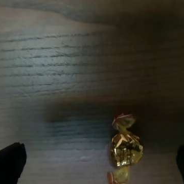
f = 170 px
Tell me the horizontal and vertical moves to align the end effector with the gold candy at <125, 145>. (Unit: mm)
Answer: right: 14, then down: 7
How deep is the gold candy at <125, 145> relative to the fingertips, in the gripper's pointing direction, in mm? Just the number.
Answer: 6
